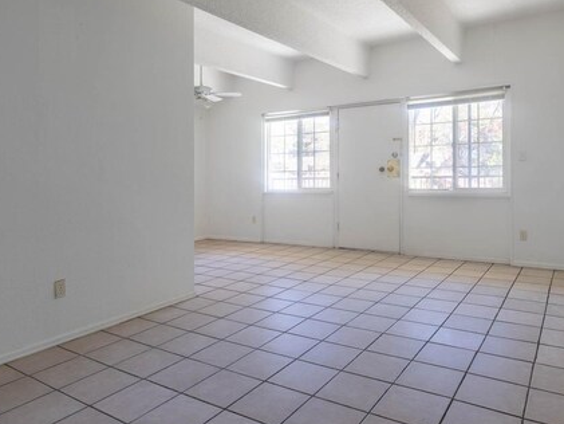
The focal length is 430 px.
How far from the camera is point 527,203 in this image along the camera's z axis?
4697 millimetres

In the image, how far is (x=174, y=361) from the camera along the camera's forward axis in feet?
8.45

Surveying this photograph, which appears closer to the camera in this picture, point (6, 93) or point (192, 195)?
point (6, 93)

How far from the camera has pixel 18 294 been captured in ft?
8.79

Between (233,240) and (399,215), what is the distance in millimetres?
2952

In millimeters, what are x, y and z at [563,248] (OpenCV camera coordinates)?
(3067, 397, 4536)

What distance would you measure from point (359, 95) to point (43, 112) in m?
4.17

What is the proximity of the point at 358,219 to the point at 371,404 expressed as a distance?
413 cm

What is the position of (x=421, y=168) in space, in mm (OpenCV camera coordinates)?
(1822, -573, 5459)

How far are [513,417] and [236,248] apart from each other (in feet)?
16.2

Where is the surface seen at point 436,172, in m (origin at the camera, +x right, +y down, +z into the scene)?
(1.98, -0.51, 5.35)

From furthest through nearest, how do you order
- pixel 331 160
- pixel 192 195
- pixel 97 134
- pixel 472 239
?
pixel 331 160 > pixel 472 239 > pixel 192 195 > pixel 97 134

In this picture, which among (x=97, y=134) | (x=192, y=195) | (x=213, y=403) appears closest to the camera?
(x=213, y=403)

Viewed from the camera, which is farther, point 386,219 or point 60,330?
point 386,219

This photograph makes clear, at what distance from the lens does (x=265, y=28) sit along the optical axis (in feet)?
12.6

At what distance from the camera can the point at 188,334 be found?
299 cm

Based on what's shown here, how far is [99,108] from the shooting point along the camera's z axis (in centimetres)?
307

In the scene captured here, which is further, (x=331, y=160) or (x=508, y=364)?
(x=331, y=160)

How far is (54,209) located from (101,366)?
104 cm

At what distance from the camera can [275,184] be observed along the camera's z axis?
691 centimetres

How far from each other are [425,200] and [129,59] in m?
3.85

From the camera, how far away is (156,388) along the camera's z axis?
7.42 feet

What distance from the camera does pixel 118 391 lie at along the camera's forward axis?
225 centimetres
